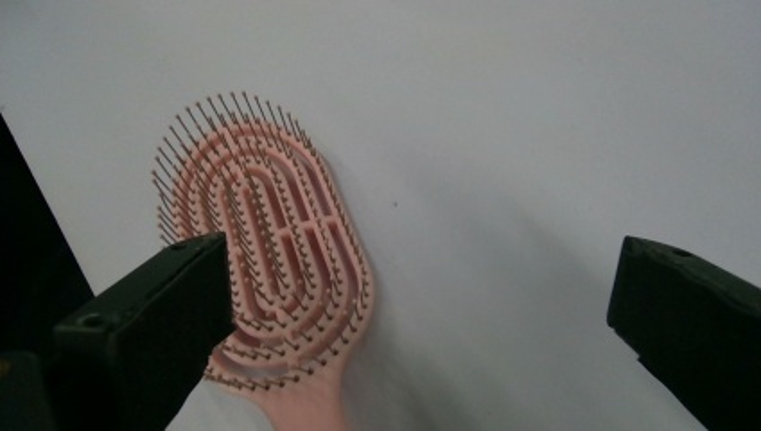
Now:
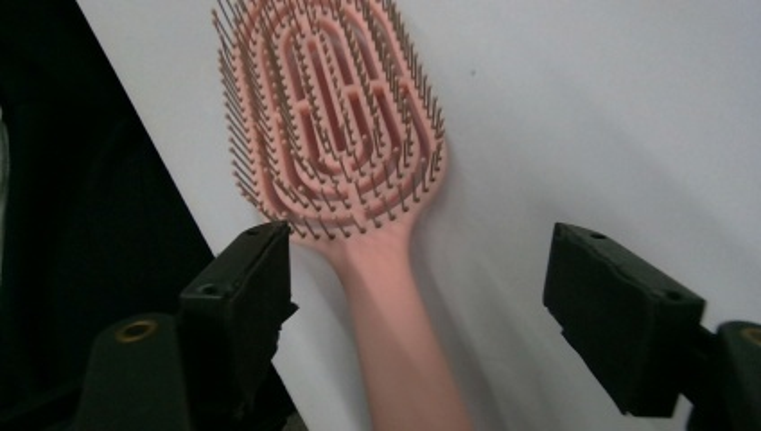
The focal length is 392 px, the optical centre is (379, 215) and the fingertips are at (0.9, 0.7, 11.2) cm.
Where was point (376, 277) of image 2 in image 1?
[311, 426]
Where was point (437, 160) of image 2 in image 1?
[364, 297]
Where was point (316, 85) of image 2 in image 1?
[251, 230]
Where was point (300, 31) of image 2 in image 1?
[235, 180]
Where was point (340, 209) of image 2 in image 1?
[274, 356]
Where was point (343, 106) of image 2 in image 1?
[276, 250]
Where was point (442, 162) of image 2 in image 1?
[369, 298]
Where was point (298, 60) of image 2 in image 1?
[234, 207]
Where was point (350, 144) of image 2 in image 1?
[283, 288]
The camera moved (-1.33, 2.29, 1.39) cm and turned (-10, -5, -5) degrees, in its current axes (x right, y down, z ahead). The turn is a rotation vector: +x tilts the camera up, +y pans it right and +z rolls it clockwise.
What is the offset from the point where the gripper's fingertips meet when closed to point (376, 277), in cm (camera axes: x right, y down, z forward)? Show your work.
In image 1: (311, 426)
Lens distortion: small
With the camera's turn undone = (311, 426) rotated by (10, 5, 5) degrees = (336, 338)
Disparity in y = 338 − 277 = 61 px
Pixels from centre = 338 − 215 = 123 px
Depth = (focal length × move down − pixels from centre × move ahead) ÷ disparity = (392 × 2.29 − 123 × 1.39) ÷ 61 = (897.68 − 170.97) ÷ 61 = 726.71 ÷ 61 = 11.9 cm
Right of the camera = (x − centre x) × depth ÷ focal length = (376 − 379) × 11.9 ÷ 392 = -0.1 cm
Down from the camera = (y − centre y) × depth ÷ focal length = (277 − 215) × 11.9 ÷ 392 = 1.9 cm
From the fingertips = (right, down, depth) − fingertips = (-0.1, 1.9, 11.9) − (0.9, 0.7, 11.2) = (-1.0, 1.2, 0.7) cm
If I closed now, would that point be between the fingertips? maybe
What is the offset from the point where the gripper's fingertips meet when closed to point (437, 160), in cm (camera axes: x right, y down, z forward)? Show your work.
In image 1: (364, 297)
Lens distortion: small
With the camera's turn undone = (364, 297) rotated by (10, 5, 5) degrees = (394, 227)
Disparity in y = 227 − 160 = 67 px
Pixels from centre = 227 − 215 = 12 px
Depth = (focal length × move down − pixels from centre × move ahead) ÷ disparity = (392 × 2.29 − 12 × 1.39) ÷ 67 = (897.68 − 16.68) ÷ 67 = 881 ÷ 67 = 13.1 cm
Right of the camera = (x − centre x) × depth ÷ focal length = (437 − 379) × 13.1 ÷ 392 = 1.9 cm
Down from the camera = (y − centre y) × depth ÷ focal length = (160 − 215) × 13.1 ÷ 392 = -1.8 cm
From the fingertips = (right, down, depth) − fingertips = (1.9, -1.8, 13.1) − (0.9, 0.7, 11.2) = (1.0, -2.5, 1.9) cm
If I closed now, would that point be between the fingertips? no
